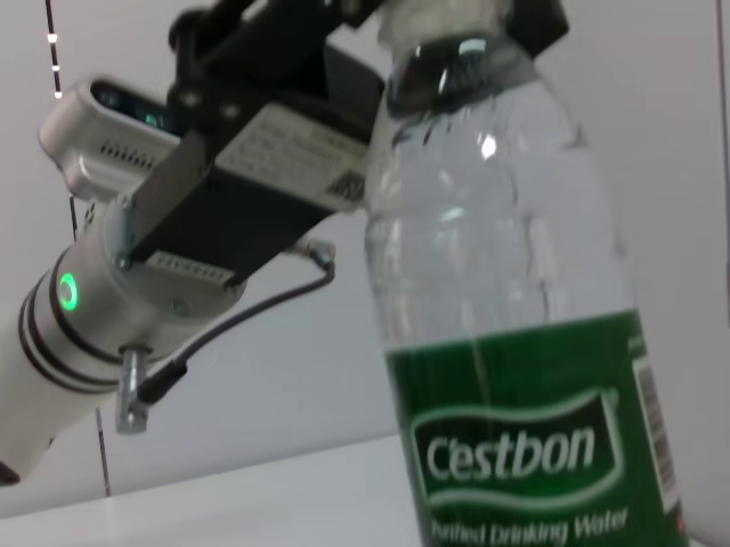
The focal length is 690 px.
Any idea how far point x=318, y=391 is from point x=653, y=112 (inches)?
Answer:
18.8
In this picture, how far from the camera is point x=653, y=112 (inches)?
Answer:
21.0
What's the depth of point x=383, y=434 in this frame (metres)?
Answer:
0.827
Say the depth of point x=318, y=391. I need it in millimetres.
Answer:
817
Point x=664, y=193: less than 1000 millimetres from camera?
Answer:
Yep.
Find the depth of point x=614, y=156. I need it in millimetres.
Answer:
575
